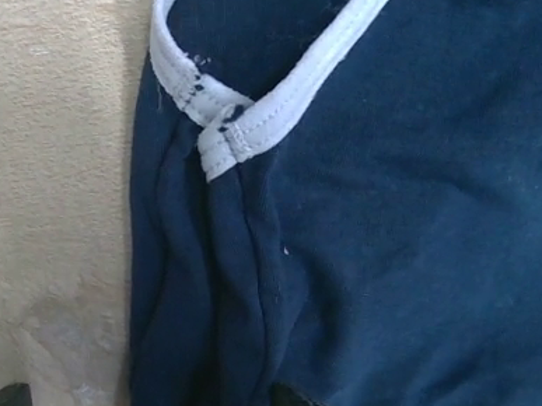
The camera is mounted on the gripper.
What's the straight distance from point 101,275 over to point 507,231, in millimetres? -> Approx. 99mm.
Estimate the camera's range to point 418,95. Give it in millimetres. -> Approx. 139mm.
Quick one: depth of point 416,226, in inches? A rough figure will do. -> Approx. 6in.
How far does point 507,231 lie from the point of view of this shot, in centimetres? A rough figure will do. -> Approx. 16cm.
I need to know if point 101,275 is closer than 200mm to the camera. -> Yes.
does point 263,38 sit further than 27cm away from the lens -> No.
